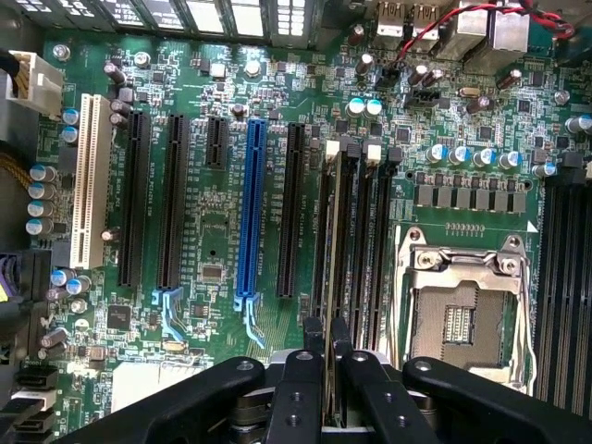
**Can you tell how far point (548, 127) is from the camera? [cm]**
approximately 19.9 centimeters

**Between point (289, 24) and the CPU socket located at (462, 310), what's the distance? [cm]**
approximately 17.1 centimeters

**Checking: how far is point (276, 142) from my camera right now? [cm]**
approximately 19.4 centimeters

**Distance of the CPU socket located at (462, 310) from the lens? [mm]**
approximately 196 millimeters

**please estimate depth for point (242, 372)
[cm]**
approximately 10.0 centimeters

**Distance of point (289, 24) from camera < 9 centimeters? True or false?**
false

